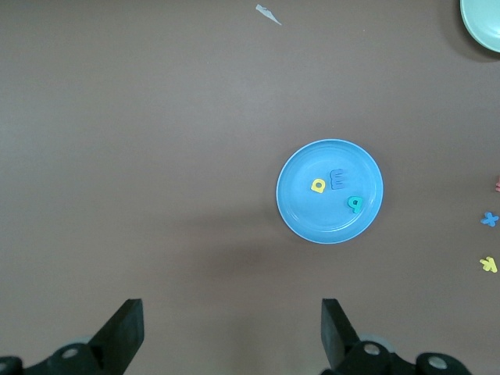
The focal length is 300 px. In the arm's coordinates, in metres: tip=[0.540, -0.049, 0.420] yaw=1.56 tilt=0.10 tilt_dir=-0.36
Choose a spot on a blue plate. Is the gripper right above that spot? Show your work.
Blue plate: at (330, 183)
Spot straight below the gripper: (254, 182)
Offset right in the picture ≈ 0.143 m
Offset up in the picture ≈ -0.004 m
Picture right, in the arm's axes = (cos(yaw), sin(yaw)) = (cos(1.56), sin(1.56)) = (0.011, 1.000)
Picture up, in the arm's axes = (-sin(yaw), cos(yaw)) = (-1.000, 0.011)
Move = offset right · picture right + offset up · picture up = 0.143 · (0.011, 1.000) + (-0.004) · (-1.000, 0.011) = (0.006, 0.143) m
Goal = tip + move = (0.540, -0.049) + (0.006, 0.143) = (0.546, 0.094) m
Length of the move = √(0.006² + 0.143²) = 0.143 m
Lined up (within 0.02 m)? 0.143 ≥ 0.02, so no
